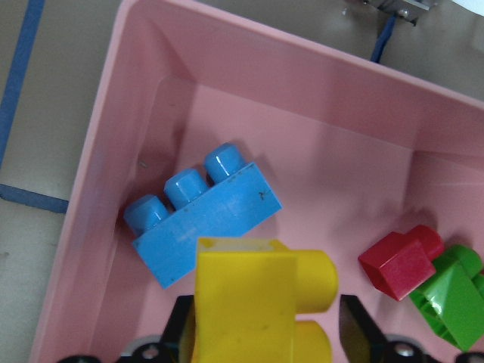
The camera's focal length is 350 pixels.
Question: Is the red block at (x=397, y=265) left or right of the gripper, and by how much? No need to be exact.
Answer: 0.10 m to the right.

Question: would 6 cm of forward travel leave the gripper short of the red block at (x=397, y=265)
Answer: Yes.

